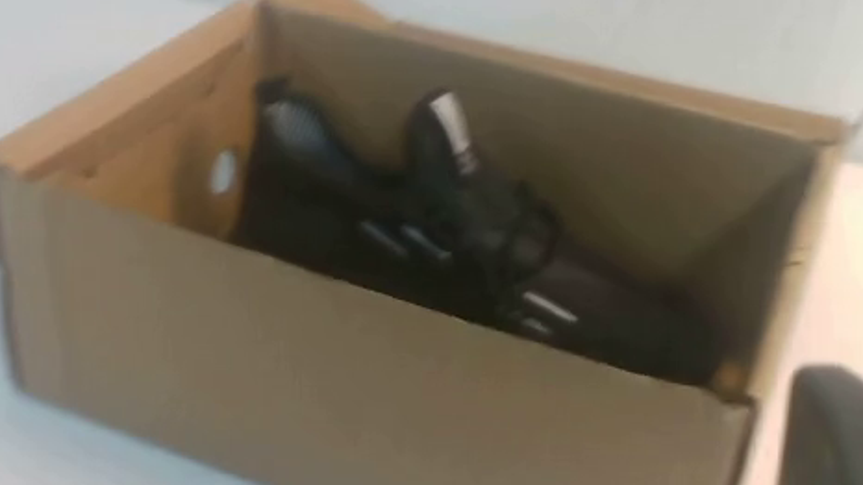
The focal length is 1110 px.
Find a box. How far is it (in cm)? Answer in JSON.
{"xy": [325, 398], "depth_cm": 42.5}
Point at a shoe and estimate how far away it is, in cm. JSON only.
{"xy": [443, 232], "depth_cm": 51.4}
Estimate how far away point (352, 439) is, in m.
0.430
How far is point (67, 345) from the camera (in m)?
0.475
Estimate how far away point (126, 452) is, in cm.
48.9
